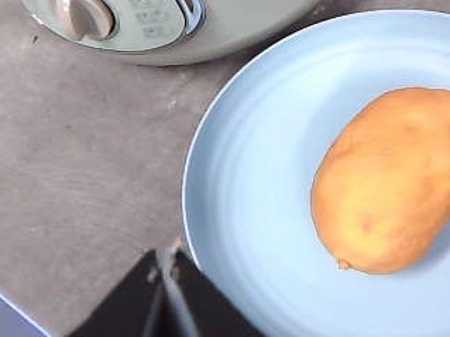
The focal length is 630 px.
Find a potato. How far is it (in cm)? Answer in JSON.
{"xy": [395, 176], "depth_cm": 27.2}
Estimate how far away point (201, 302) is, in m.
0.105
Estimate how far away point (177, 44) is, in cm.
35.3
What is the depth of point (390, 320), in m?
0.299
